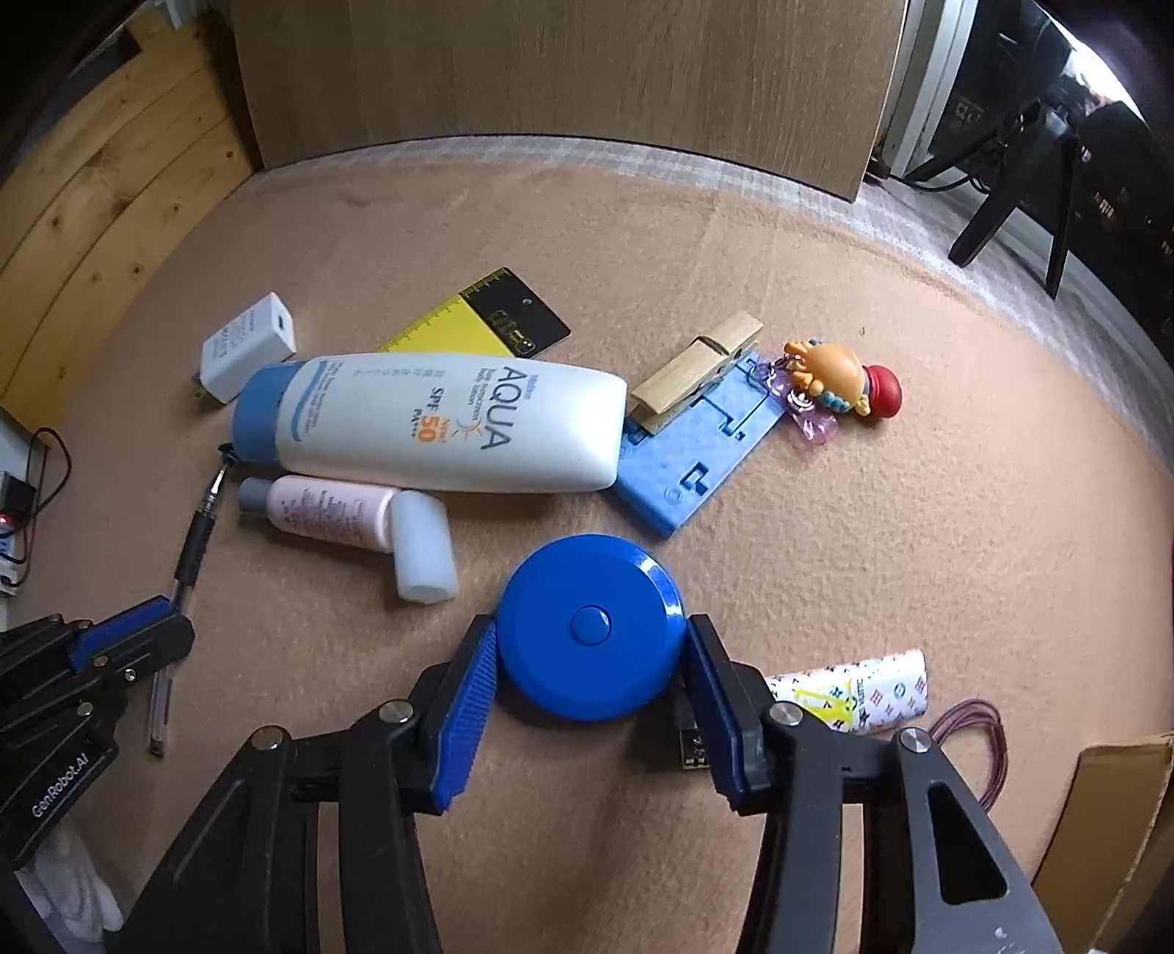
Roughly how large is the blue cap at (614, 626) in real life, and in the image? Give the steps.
Actual size ≈ 4.8 cm
Edge pixels: (498, 633), (685, 622)
Size in pixels = √((685 - 498)² + (633 - 622)²) = 187 px
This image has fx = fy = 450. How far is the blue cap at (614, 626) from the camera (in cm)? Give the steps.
Depth = focal length · actual size / size in pixels = 450 · 4.8 / 187 = 11.6 cm
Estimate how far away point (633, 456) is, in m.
0.14
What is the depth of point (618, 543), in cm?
11.8
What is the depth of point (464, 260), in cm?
18.5
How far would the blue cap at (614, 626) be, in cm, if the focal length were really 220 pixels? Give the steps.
Depth = focal length · actual size / size in pixels = 220 · 4.8 / 187 = 5.6 cm
